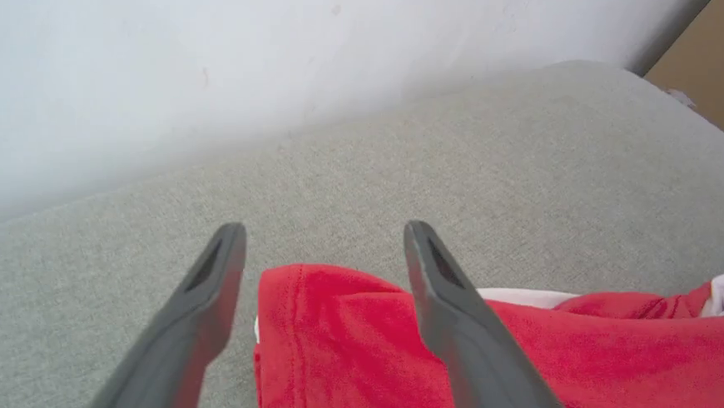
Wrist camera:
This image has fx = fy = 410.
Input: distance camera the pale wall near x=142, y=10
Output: 27.2cm
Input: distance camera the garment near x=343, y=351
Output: 19.1cm
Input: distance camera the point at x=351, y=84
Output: 45.6cm
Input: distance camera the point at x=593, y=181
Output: 34.6cm
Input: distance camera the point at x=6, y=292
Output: 19.0cm
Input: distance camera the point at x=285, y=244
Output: 24.0cm
